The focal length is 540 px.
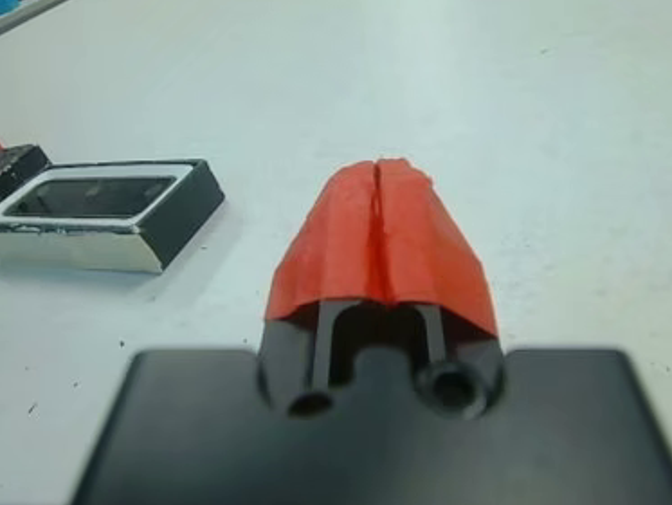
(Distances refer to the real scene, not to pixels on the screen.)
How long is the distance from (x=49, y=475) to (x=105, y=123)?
27.5cm

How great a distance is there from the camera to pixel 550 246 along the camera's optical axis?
162mm

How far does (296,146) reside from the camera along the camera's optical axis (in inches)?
10.39

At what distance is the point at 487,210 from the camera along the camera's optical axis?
0.184 metres

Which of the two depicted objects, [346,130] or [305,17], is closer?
[346,130]

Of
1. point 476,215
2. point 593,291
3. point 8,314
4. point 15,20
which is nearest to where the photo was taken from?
point 593,291

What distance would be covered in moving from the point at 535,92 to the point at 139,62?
0.365 m

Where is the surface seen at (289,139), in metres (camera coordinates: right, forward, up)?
(-0.024, 0.271, 0.057)

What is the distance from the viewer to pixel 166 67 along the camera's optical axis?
0.435 meters

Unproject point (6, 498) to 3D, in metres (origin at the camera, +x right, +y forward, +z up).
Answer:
(-0.089, 0.155, -0.066)

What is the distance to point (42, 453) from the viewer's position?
0.537 feet

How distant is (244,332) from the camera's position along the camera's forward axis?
0.579ft

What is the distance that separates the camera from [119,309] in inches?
8.17

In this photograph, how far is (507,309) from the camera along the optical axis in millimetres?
149

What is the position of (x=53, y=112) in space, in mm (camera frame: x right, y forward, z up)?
(-219, 429, 109)

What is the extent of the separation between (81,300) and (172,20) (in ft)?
1.430

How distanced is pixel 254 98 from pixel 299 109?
1.83 inches

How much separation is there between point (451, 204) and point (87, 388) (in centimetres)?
13.5

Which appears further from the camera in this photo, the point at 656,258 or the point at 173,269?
the point at 173,269

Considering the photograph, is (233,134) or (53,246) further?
(233,134)

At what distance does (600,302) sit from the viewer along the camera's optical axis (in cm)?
14.1

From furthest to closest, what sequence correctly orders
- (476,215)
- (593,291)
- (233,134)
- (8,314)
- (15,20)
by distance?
(15,20)
(233,134)
(8,314)
(476,215)
(593,291)

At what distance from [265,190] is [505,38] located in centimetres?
15.9
